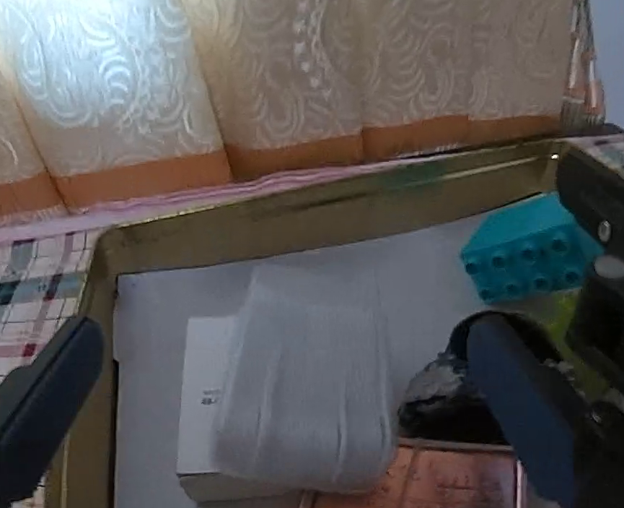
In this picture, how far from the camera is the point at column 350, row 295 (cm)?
22.2
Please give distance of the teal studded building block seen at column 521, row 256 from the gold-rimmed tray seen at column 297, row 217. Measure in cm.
11.8
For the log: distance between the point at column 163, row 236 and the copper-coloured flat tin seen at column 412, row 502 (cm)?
17.0
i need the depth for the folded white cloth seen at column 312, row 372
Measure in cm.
14.3
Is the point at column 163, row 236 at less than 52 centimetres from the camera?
Yep.
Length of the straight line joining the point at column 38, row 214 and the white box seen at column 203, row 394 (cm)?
25.0
